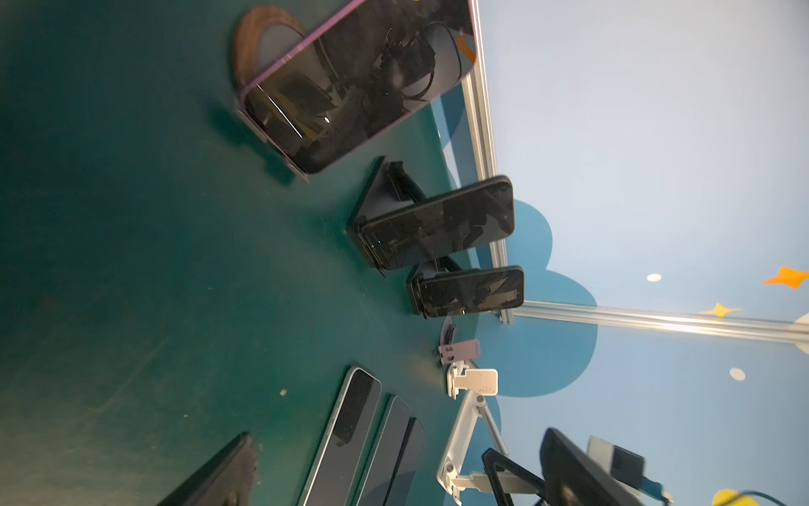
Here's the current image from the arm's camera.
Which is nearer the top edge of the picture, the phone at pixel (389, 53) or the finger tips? the phone at pixel (389, 53)
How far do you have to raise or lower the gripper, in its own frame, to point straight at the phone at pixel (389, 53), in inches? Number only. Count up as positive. 4.6
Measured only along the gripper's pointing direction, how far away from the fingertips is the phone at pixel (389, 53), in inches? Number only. 5.1
